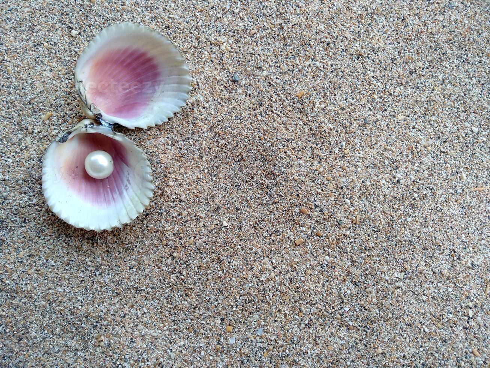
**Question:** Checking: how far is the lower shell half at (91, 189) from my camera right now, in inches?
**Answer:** I'd estimate 4.3 inches.

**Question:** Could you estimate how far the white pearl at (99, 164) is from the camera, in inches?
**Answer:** I'd estimate 4.0 inches.

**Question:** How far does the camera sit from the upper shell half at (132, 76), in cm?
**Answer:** I'd say 11.2 centimeters.

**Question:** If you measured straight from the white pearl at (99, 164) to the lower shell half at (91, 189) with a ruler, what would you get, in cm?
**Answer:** About 1.1 centimeters apart.

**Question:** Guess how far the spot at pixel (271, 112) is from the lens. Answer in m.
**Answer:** Somewhere near 0.116 meters.

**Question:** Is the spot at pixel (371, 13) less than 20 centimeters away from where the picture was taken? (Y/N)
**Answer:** Y

